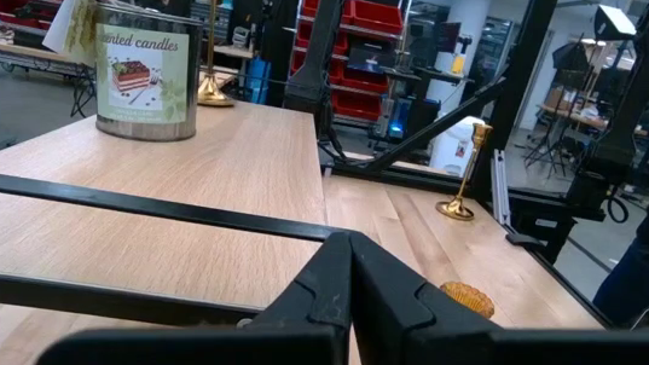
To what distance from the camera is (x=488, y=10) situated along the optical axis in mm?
4695

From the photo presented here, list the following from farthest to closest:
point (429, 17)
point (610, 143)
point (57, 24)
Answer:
1. point (429, 17)
2. point (610, 143)
3. point (57, 24)

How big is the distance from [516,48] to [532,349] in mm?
784

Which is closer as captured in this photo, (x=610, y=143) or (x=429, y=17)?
(x=610, y=143)

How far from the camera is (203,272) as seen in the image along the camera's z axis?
0.509 feet

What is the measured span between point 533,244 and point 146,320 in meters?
0.635

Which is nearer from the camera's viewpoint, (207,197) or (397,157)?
(207,197)

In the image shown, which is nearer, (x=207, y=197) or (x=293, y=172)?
(x=207, y=197)

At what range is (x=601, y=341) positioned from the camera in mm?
36

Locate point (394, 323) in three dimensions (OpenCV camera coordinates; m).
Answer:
(0.011, 0.023, 0.064)

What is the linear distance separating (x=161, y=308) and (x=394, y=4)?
5.609 m

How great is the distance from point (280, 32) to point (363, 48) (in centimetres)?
137.6

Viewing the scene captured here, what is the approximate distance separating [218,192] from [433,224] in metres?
0.483

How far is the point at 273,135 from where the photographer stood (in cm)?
37.0

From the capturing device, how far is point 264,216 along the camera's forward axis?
20.7cm

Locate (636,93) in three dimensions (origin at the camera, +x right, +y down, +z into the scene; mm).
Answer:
(591, -169, 753)

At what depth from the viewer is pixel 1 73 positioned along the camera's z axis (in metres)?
3.814

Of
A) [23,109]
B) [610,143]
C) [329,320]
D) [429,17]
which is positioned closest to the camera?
[329,320]

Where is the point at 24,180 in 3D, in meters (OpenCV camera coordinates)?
(-0.155, -0.001, 0.196)

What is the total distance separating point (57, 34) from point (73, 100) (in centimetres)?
401.7

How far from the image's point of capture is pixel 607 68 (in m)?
4.305

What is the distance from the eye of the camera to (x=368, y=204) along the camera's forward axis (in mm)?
666

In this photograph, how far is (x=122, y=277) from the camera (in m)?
0.144
